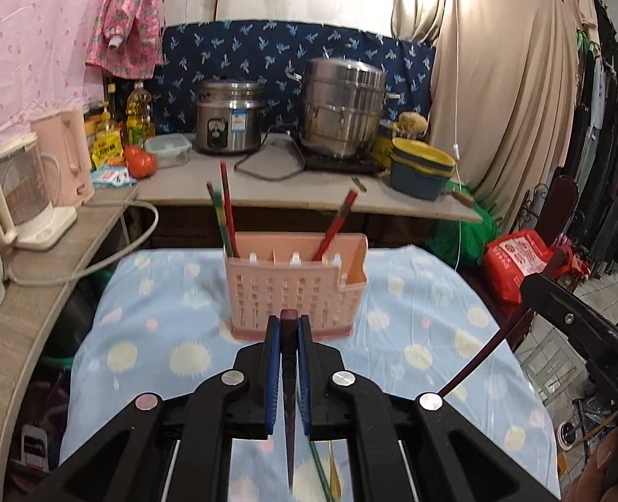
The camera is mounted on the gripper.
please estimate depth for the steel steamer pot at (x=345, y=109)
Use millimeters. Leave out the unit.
769
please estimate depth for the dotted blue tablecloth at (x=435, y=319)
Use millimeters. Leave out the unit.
454
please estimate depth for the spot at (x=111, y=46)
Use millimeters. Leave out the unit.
593
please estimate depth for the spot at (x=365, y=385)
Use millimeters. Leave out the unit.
75
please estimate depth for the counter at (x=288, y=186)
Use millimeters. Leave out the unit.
767
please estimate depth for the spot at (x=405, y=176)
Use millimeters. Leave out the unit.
819
